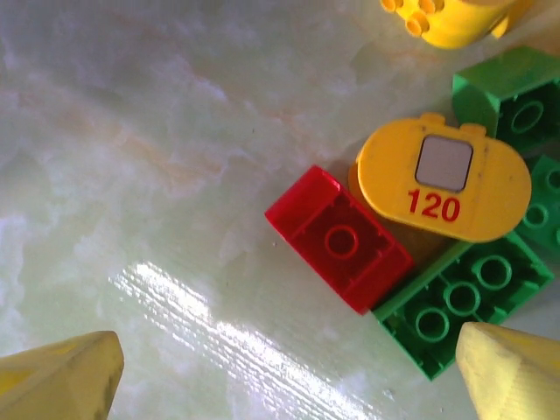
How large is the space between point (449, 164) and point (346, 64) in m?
0.069

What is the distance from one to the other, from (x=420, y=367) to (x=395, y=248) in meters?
0.048

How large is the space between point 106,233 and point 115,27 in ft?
0.334

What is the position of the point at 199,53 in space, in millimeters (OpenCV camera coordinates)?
(-40, -76, 164)

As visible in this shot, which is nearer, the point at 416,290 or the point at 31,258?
the point at 416,290

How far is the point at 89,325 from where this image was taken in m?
0.166

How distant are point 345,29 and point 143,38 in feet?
0.322

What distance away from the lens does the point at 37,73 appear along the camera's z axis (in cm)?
17.0

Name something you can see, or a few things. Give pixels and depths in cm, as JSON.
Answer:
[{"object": "red brick", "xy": [339, 237], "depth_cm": 13.8}, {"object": "green six-stud brick", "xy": [459, 297], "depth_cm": 13.8}]

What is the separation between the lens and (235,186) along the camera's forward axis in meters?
0.162

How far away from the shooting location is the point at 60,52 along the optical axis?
0.554 ft

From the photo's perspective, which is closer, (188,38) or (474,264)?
(474,264)

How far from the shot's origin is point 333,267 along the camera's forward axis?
0.138 meters

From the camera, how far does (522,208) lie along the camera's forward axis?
12.3cm

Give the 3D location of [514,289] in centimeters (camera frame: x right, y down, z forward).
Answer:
(9.3, 3.2, 13.6)

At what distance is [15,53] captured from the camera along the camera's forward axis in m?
0.171

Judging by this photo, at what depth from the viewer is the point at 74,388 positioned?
75 millimetres
